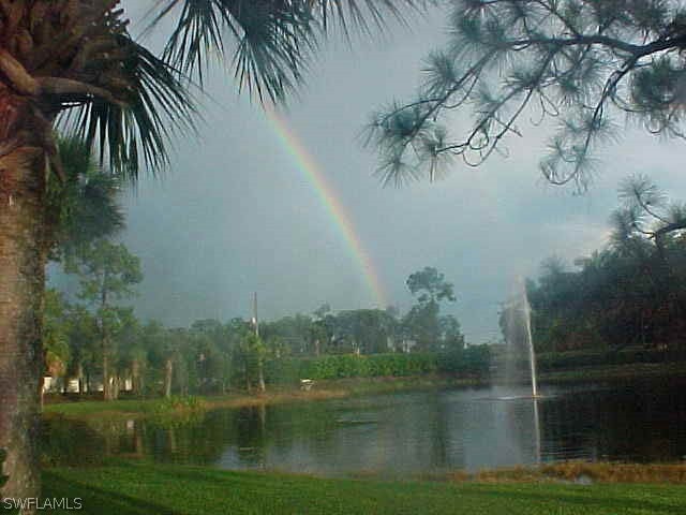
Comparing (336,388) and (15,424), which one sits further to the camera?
(336,388)

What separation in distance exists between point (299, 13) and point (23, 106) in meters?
1.32

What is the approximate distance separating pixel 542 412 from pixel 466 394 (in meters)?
12.7

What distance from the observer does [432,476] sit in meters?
10.6

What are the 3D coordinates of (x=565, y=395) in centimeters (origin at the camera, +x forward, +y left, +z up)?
(2561, -756, -468)

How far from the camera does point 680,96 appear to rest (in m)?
4.23

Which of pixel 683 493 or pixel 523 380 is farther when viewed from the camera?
pixel 523 380

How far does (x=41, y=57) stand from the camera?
3174mm

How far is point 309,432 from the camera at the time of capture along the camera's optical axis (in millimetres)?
18844

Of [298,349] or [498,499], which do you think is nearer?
[498,499]

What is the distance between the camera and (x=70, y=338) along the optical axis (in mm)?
35594

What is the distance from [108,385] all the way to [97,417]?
34.3ft

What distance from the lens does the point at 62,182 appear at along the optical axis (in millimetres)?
3316

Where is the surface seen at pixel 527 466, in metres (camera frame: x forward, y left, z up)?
(11.66, -2.86, -3.22)

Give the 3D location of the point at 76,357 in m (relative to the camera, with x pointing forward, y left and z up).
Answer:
(37.06, 13.10, -4.93)

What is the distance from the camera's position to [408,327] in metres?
73.4

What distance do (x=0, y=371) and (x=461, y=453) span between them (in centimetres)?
1159

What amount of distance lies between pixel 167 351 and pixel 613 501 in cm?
3260

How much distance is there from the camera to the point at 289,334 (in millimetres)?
58594

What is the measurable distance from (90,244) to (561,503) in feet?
32.7

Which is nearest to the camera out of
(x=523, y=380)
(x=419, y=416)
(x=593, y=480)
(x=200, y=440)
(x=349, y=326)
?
(x=593, y=480)

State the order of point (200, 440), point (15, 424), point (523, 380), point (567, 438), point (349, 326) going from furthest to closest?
point (349, 326) > point (523, 380) > point (200, 440) > point (567, 438) > point (15, 424)

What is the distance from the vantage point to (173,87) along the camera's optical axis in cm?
392
